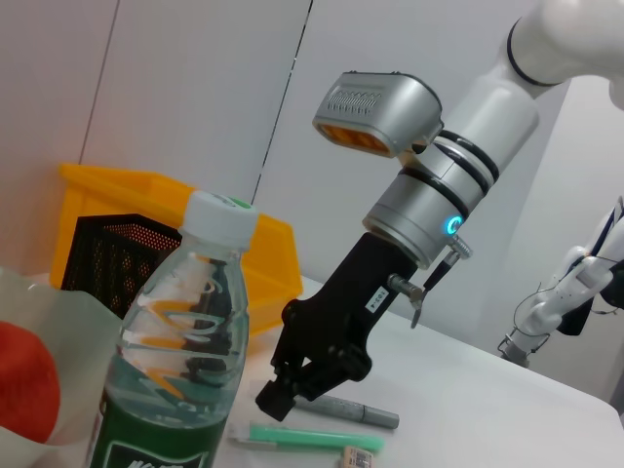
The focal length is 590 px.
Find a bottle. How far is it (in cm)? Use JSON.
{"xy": [178, 360], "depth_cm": 25.0}
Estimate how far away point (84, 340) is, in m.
0.409
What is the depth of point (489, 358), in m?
0.794
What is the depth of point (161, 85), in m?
0.666
